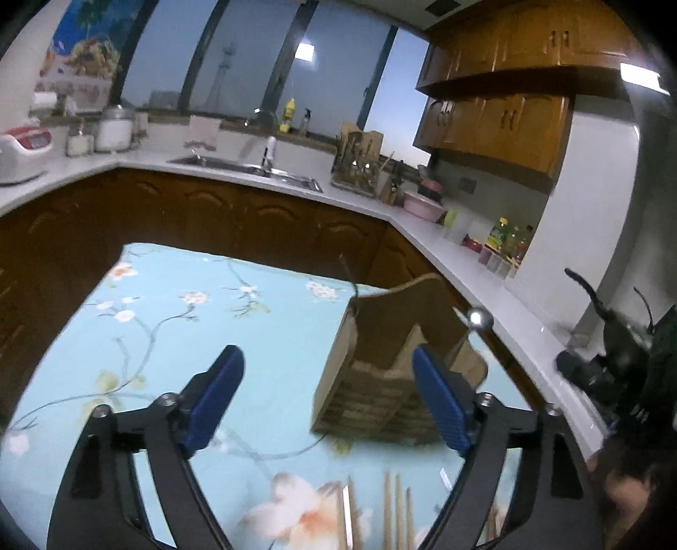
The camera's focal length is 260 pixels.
Q1. hey which is further back, the spot at (323, 94) or the spot at (328, 364)
Answer in a sentence.
A1. Comparing the spot at (328, 364) and the spot at (323, 94), the more distant object is the spot at (323, 94).

Q2. Is the spot at (251, 435) located more distant from the camera compared to the spot at (292, 369)? True or false?
A2. False

Q3. Is the spot at (307, 435) at less than 500 millimetres from the camera? True or false?
A3. True

Q4. Given the spot at (284, 98) and the spot at (480, 322), return the one farther from the camera. Answer in a sentence.
A4. Checking the spot at (284, 98) against the spot at (480, 322), the farther from the camera turns out to be the spot at (284, 98).

Q5. How long would a straight line from the spot at (307, 435) to the spot at (292, 369) be? Answer in a sentence.
A5. distance from the spot at (307, 435) to the spot at (292, 369) is roughly 97 millimetres

Q6. Between the spot at (328, 364) and the spot at (251, 435), what's the distance? Answer in a sentence.
A6. A string stretched from the spot at (328, 364) to the spot at (251, 435) would measure 113 millimetres.

